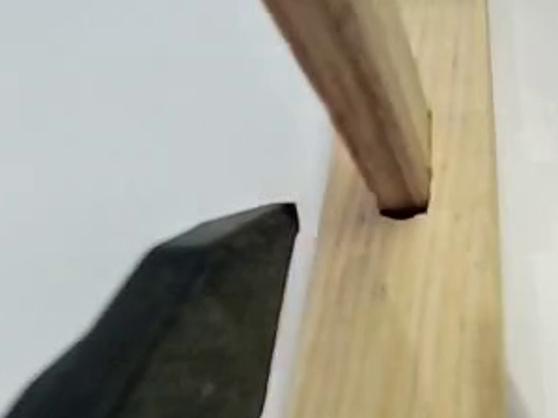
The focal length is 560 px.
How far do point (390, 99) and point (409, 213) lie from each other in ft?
0.103

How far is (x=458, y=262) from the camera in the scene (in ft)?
0.349

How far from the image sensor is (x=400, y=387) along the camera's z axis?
0.322 feet

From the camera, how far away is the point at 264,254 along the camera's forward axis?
3.50 inches

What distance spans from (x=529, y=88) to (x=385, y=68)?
4.03 inches

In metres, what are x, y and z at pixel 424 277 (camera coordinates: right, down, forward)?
(0.028, 0.013, 0.106)

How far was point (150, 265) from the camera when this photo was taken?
7.2 centimetres

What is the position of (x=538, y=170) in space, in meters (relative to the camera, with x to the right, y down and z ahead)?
(0.074, -0.011, 0.151)

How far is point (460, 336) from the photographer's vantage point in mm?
99

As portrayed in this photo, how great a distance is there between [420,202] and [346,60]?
42mm

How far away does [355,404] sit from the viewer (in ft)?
0.325

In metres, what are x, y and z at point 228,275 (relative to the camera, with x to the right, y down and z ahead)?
(-0.006, 0.009, 0.077)

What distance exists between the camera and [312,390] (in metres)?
0.103

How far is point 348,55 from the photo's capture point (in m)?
0.085

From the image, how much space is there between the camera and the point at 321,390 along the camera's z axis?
103mm
